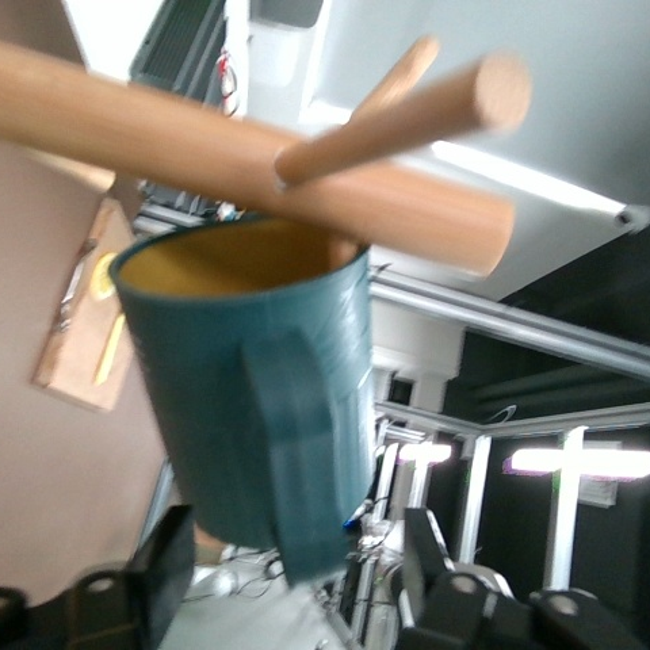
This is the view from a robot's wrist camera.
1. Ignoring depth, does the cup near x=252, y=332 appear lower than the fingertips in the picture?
no
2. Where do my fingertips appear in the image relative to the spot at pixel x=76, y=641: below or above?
above
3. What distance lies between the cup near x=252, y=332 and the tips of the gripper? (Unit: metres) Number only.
0.072
